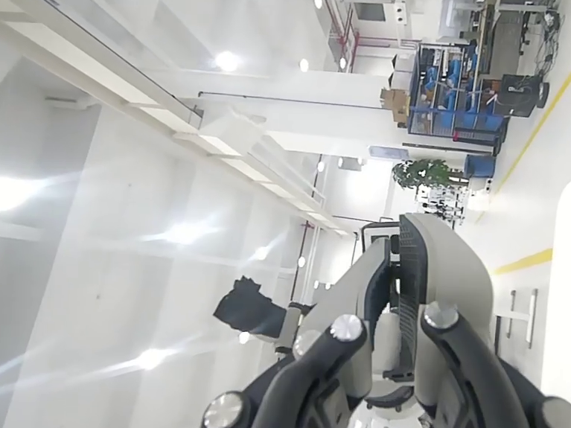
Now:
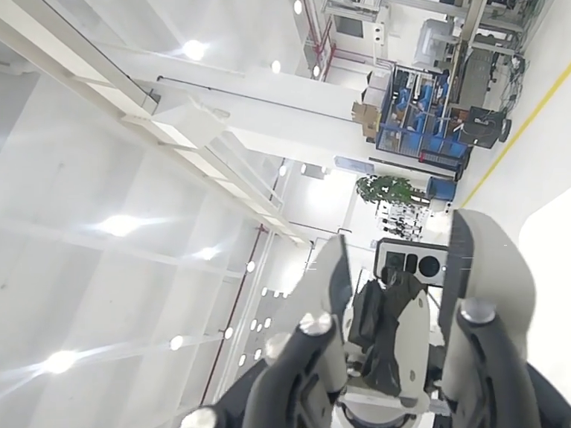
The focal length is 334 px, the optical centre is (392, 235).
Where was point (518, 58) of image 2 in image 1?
[551, 14]
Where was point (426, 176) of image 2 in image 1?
[463, 155]
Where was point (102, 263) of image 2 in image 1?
[174, 269]
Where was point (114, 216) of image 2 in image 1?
[178, 227]
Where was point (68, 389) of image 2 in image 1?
[160, 381]
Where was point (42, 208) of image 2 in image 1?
[119, 225]
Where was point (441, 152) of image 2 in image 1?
[475, 127]
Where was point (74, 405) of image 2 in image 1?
[166, 395]
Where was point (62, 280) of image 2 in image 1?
[143, 287]
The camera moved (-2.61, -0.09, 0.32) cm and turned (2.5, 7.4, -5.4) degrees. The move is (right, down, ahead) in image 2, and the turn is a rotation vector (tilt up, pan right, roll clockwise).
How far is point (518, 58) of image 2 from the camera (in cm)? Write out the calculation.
Same point in image 1: (551, 14)
Lens distortion: small
Without the rotation = (551, 14) rotated by (-2.5, -7.4, 5.4) degrees = (515, 58)
Shift in x = 515 − 518 = -3 px, too small to triangulate
Depth ≈ 359.9 cm
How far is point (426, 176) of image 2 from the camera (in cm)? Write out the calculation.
Same point in image 1: (463, 155)
Lens distortion: small
Without the rotation = (463, 155) rotated by (-2.5, -7.4, 5.4) degrees = (425, 176)
Shift in x = 425 − 426 = -1 px, too small to triangulate
Depth ≈ 572.0 cm
